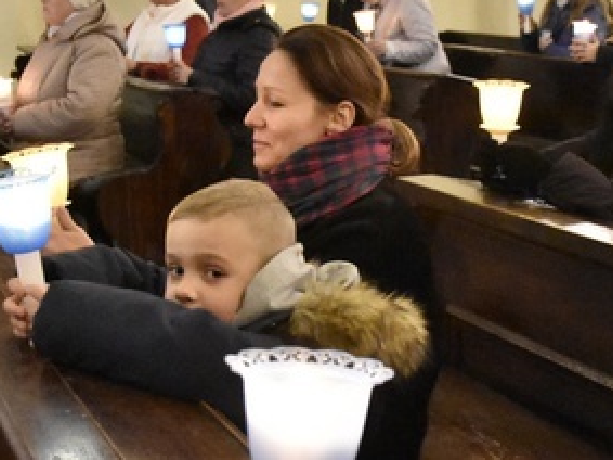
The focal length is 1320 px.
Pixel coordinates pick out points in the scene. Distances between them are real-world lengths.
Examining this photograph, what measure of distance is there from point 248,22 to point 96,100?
763 millimetres

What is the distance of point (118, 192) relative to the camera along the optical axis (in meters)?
5.58

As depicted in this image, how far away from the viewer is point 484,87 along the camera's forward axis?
3849 millimetres

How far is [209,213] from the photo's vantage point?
199 cm

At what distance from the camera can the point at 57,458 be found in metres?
1.63

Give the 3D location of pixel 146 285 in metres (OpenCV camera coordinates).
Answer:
(-0.29, 0.10, 2.41)

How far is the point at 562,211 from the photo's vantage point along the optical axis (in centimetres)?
313

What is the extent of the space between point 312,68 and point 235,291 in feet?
2.18

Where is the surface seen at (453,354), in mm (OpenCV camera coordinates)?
(365, 309, 3246)

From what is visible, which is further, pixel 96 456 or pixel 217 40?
pixel 217 40

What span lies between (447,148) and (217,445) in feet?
16.6

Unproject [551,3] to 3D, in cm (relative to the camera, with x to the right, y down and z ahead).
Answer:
(155, -143, 832)

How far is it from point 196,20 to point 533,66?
5.86 ft

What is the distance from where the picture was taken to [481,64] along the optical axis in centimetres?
846

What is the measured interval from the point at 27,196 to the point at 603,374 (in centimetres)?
126

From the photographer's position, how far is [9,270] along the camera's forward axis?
2717 mm

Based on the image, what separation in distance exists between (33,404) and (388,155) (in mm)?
864

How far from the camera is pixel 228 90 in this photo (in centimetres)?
579

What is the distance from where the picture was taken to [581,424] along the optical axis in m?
2.75
